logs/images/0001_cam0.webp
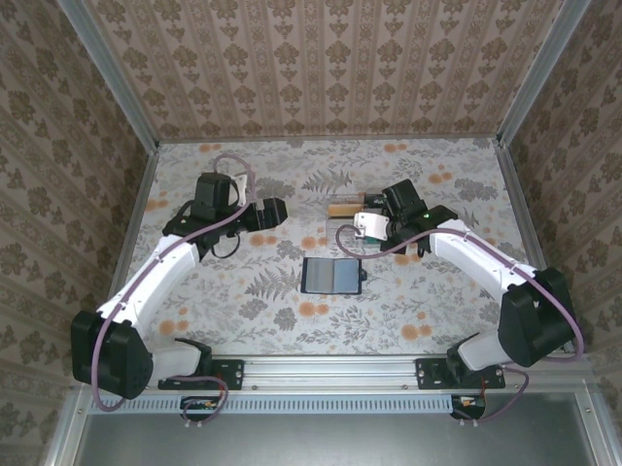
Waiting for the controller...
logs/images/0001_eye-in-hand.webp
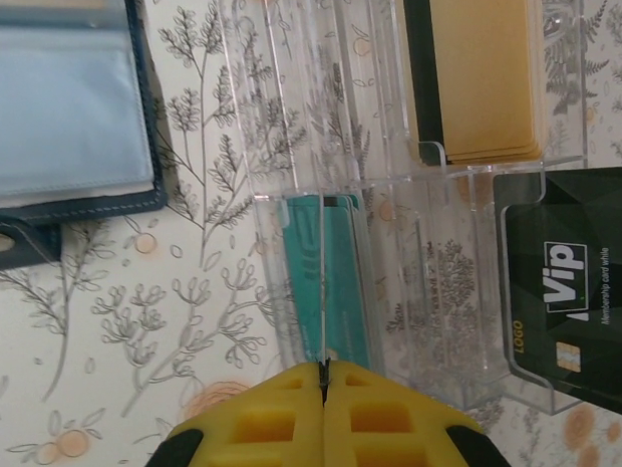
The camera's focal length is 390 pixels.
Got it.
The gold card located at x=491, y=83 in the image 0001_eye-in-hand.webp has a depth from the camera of 13.7 centimeters.
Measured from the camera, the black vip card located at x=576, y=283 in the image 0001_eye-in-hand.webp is 14.5 centimeters away.
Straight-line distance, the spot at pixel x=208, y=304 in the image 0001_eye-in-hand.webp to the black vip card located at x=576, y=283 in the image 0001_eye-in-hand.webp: 15.8 centimeters.
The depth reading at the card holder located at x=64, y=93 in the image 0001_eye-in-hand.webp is 14.9 centimeters.
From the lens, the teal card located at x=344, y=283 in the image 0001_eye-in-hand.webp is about 16.6 centimeters away.
